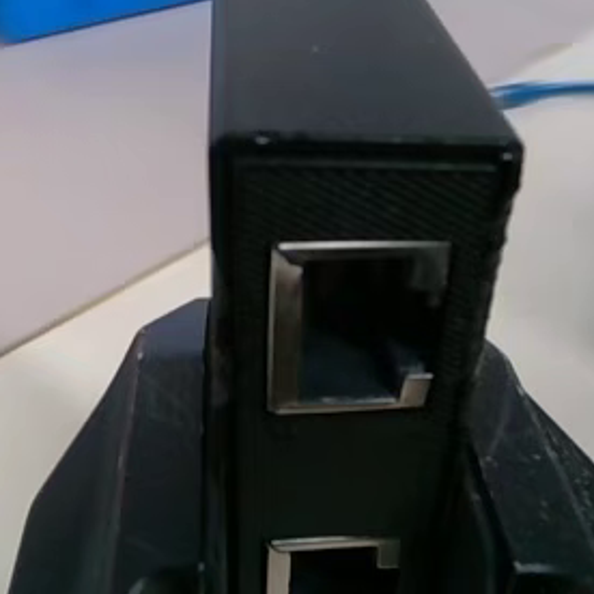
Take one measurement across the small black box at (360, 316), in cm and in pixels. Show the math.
Real size ≈ 2.0 cm
Opposite edges: (212, 314), (485, 319)
Size in the image = √((485 − 212)² + (319 − 314)²) = 273 px
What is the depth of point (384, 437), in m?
0.065
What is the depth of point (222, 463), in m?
0.067
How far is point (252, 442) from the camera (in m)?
0.065
